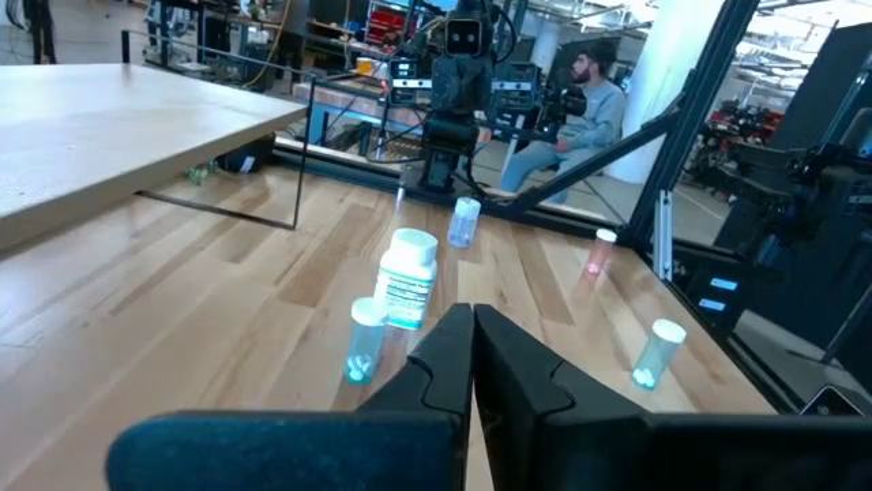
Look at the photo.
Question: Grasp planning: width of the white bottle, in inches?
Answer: about 1.9 inches

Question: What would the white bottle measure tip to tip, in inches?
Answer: about 3.5 inches

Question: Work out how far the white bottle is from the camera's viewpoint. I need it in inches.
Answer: about 14.8 inches

